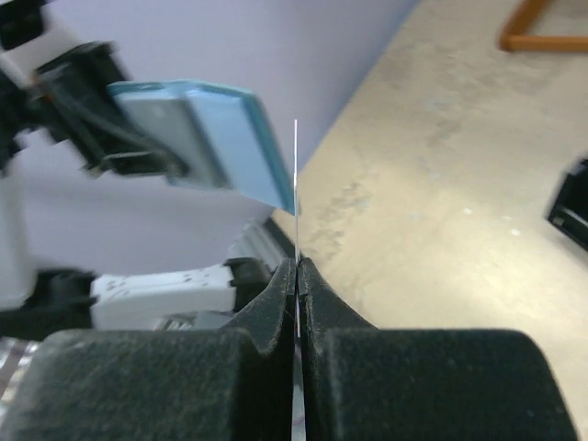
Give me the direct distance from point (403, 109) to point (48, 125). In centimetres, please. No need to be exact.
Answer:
Around 56cm
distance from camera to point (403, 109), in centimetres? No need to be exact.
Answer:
Around 66cm
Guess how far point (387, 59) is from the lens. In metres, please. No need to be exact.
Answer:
Around 0.76m
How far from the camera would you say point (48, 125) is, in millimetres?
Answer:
Around 296mm
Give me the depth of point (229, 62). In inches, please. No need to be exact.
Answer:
Around 27in
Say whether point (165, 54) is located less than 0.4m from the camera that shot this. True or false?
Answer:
False
